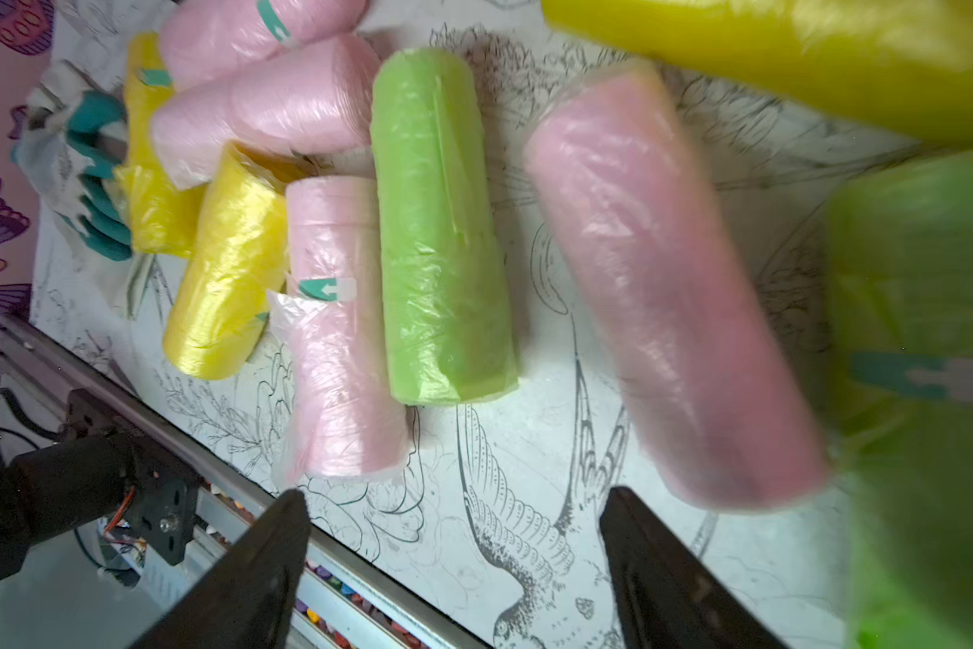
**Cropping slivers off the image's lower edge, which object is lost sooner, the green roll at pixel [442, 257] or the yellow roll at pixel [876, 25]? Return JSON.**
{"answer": "the green roll"}

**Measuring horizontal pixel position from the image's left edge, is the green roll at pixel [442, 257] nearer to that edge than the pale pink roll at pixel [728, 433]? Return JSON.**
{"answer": "yes"}

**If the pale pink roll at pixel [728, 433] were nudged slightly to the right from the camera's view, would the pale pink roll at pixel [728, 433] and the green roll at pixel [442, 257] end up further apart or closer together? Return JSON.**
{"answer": "further apart"}

